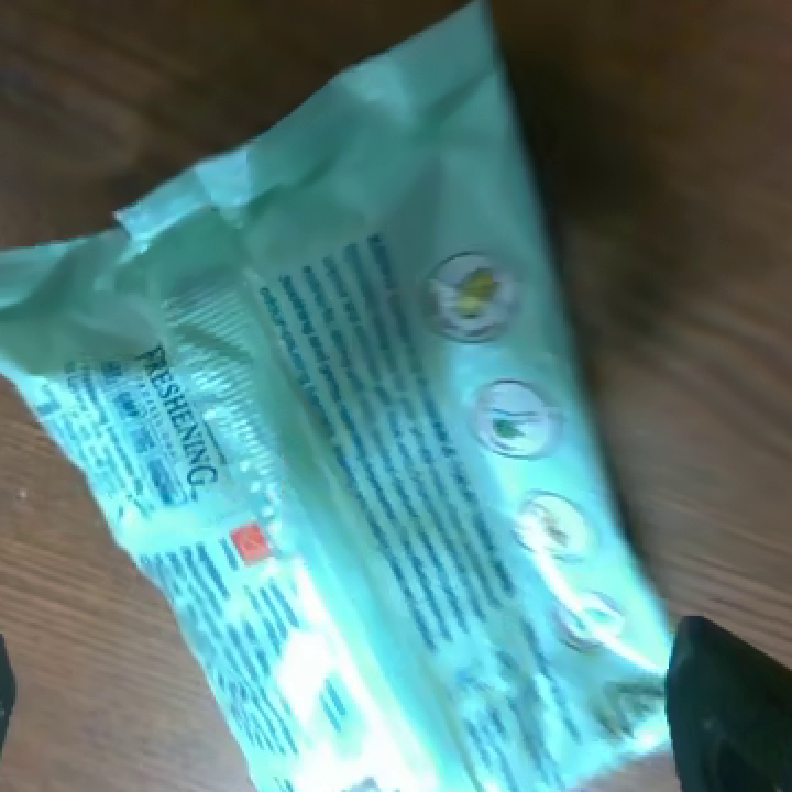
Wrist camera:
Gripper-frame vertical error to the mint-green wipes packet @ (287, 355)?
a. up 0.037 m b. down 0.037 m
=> a.
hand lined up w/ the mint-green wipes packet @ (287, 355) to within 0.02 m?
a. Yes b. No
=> b.
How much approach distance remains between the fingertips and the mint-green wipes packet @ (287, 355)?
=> 0.016 m
